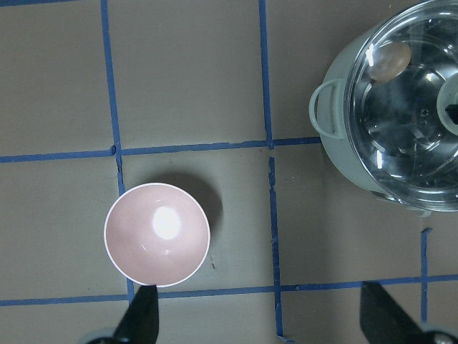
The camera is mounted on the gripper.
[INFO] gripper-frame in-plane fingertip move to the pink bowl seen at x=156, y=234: 0.13 meters to the left and 0.08 meters down
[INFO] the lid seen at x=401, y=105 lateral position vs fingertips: 0.23 meters to the right
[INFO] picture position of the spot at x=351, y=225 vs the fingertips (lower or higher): higher
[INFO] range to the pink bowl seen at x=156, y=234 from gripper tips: 0.39 meters
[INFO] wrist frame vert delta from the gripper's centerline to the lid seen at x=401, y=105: 0.12 meters up
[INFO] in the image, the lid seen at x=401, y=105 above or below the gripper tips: above
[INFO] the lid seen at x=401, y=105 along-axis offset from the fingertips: 0.33 meters
